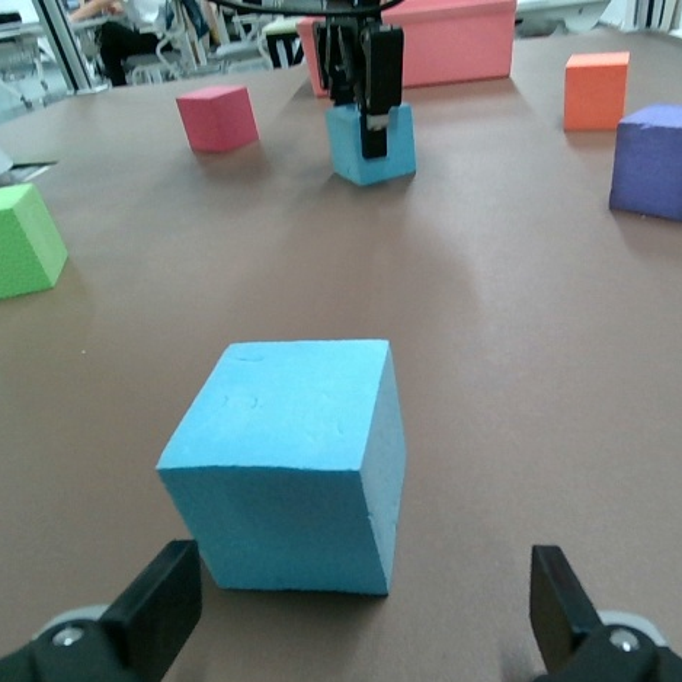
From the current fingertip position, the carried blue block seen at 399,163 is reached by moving 0.01 metres to the right, 0.19 metres up and 0.38 metres forward.
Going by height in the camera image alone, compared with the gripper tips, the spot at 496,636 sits lower.
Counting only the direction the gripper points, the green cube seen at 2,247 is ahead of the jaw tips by 0.23 metres.
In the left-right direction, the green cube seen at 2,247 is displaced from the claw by 0.26 metres to the left.
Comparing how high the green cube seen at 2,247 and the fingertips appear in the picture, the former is higher.
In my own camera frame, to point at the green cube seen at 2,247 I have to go up.
